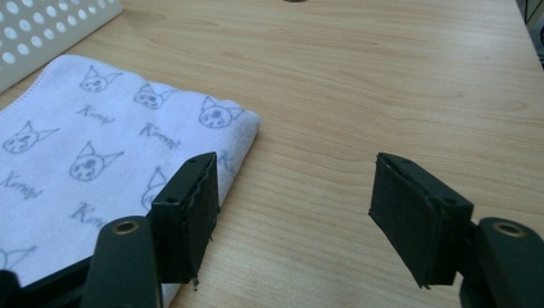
camera range to the towel @ column 96, row 148: 6 inches
camera depth of the spot at column 525, row 193: 6 inches
distance between the spot at column 517, row 100 and the towel @ column 96, row 148: 12 inches
closer to camera (the spot at column 366, row 236 vs the spot at column 517, row 100): The spot at column 366, row 236
